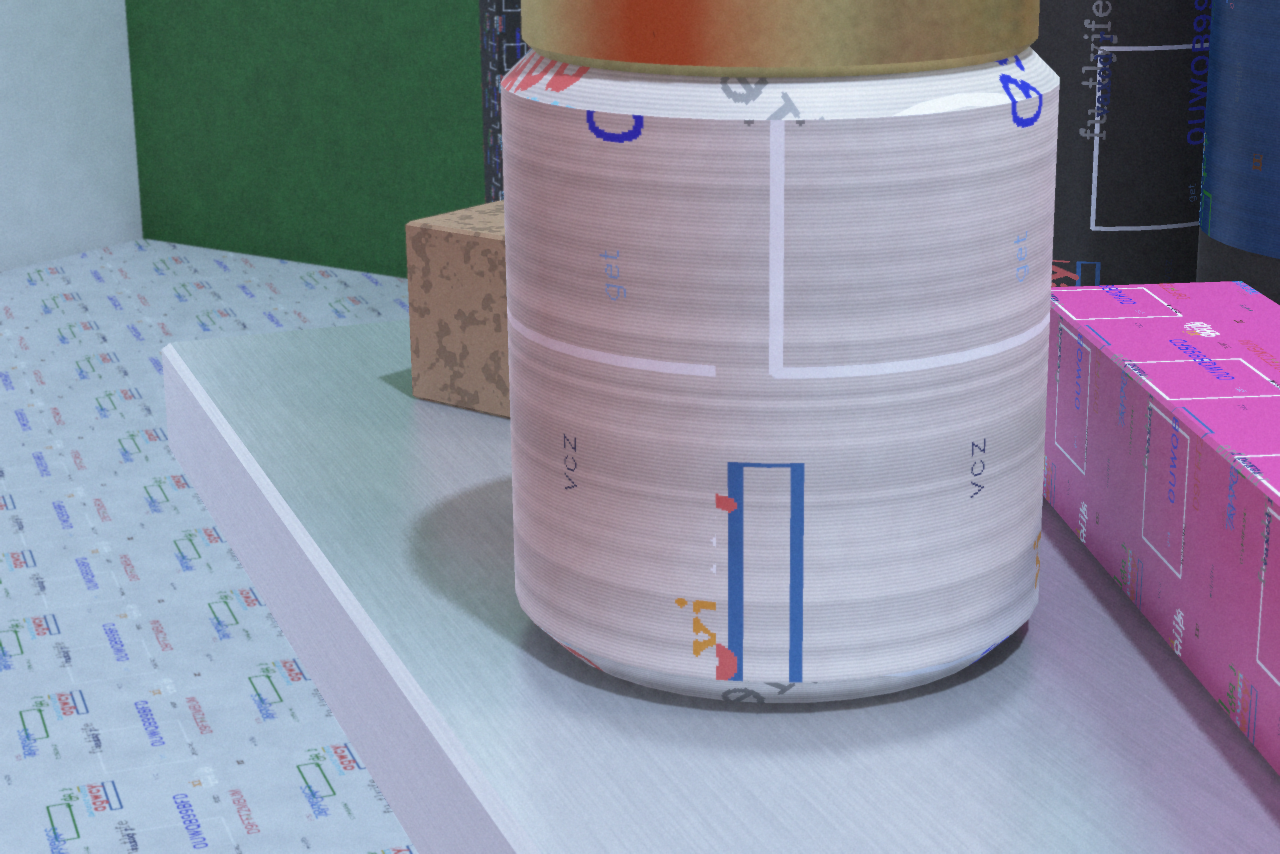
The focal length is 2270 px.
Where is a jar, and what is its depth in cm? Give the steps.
Position in the image: (778, 336)
Edge pixels: (508, 351), (1048, 351)
Size in the image = 1048 − 508 = 540 px
Physical size ≈ 8.6 cm
Depth = focal length × physical size ÷ size in the image = 2270 × 8.6 ÷ 540 = 36.2 cm
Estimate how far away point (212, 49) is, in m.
4.426
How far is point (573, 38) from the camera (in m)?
0.338
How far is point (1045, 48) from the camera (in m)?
0.535
